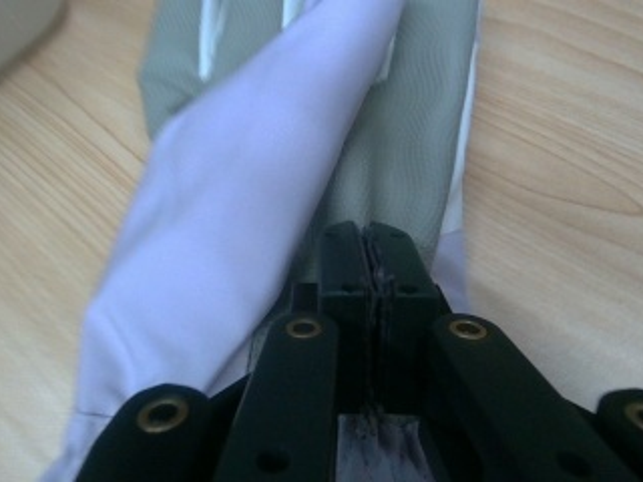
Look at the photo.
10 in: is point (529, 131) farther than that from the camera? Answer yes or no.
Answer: No.
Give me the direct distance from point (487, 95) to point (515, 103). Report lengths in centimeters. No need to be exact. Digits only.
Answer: 1
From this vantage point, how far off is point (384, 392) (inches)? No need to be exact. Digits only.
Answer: 3
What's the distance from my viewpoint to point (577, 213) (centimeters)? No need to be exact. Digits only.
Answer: 13
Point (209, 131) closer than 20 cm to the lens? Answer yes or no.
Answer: Yes.
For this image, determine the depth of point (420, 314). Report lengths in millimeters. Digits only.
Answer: 75
